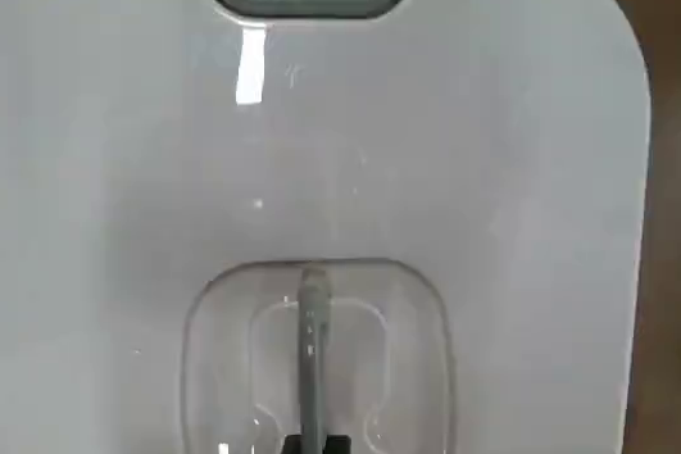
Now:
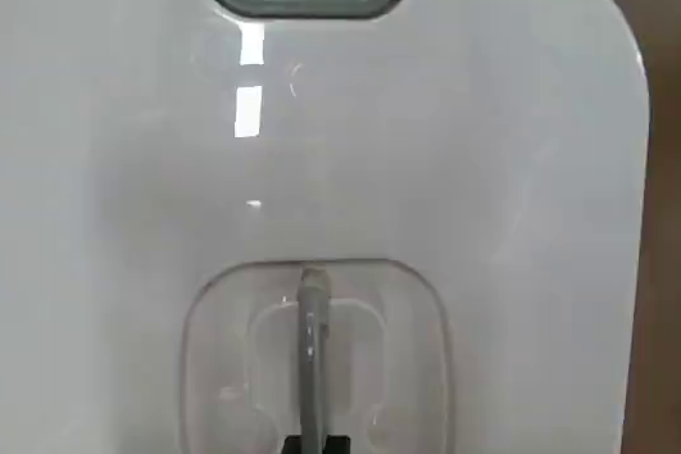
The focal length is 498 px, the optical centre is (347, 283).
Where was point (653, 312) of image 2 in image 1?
[655, 234]
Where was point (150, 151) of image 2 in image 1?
out of view
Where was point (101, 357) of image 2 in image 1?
out of view
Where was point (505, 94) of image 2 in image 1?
out of view
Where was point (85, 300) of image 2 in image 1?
out of view
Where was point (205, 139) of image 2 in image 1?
out of view
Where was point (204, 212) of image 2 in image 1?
out of view
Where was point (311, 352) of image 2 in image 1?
moved
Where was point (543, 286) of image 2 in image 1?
out of view
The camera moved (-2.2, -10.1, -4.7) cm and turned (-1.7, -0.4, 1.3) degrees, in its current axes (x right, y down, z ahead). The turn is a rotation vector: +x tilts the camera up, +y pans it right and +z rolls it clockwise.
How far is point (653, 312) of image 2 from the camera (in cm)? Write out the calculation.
Same point in image 1: (655, 234)
Lens distortion: small
Without the rotation = (655, 234) rotated by (1.7, 0.4, -1.3) degrees = (660, 212)
Disparity in y = 212 − 312 = -100 px
Pixels from centre = 212 − 283 = -71 px
Depth = (focal length × move down − pixels from centre × move ahead) / disparity = (498 × (-10.1) − (-71) × (-4.7)) / (-100) = (-5029.8 − 333.7) / (-100) = -5363.5 / (-100) = 53.6 cm
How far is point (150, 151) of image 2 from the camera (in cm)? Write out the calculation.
Same point in image 1: out of view, so can't triangulate
Depth by eye ≈ 14.5 cm
